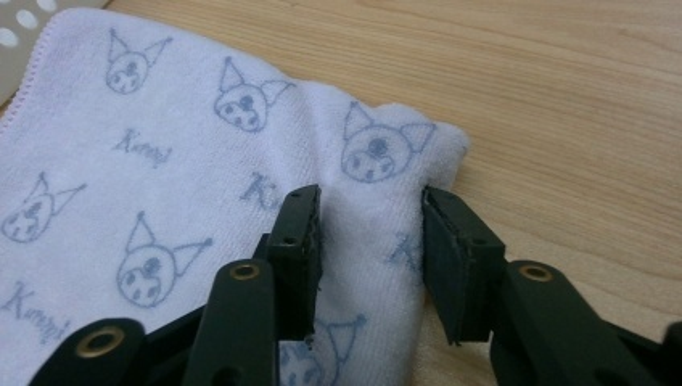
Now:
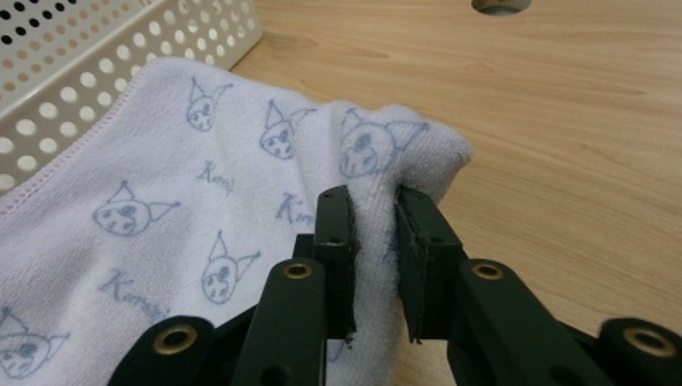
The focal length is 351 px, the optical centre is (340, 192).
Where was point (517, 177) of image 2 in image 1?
[524, 83]
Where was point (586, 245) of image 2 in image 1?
[634, 174]
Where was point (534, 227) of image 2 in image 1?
[553, 153]
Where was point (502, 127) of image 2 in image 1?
[501, 17]
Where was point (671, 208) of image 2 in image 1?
out of view
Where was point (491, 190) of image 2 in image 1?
[487, 104]
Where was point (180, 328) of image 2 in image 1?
on the gripper
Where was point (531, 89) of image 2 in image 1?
out of view
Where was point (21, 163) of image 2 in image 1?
out of view
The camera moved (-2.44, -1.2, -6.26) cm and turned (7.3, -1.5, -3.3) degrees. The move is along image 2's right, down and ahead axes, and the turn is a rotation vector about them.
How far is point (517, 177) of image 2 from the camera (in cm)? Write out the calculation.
In image 1: (524, 83)
Lens distortion: small
Without the rotation = (524, 83) rotated by (-7.3, 1.5, 3.3) degrees = (535, 140)
Shift in y = 140 - 177 = -37 px
Pixels from centre = 140 - 192 = -52 px
Depth = (focal length · move down - pixels from centre · move ahead) / shift = (351 · (-1.2) - (-52) · (-6.26)) / (-37) = (-421.2 - 325.52) / (-37) = -746.72 / (-37) = 20.2 cm
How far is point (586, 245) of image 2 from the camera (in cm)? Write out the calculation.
In image 1: (634, 174)
Lens distortion: small
Without the rotation = (634, 174) rotated by (-7.3, 1.5, 3.3) degrees = (651, 237)
Shift in x = 651 - 586 = 65 px
Pixels from centre = 651 - 340 = 311 px
Depth = (focal length · move right - pixels from centre · move ahead) / shift = (351 · (-2.44) - 311 · (-6.26)) / 65 = (-856.44 - (-1946.86)) / 65 = 1090.42 / 65 = 16.8 cm
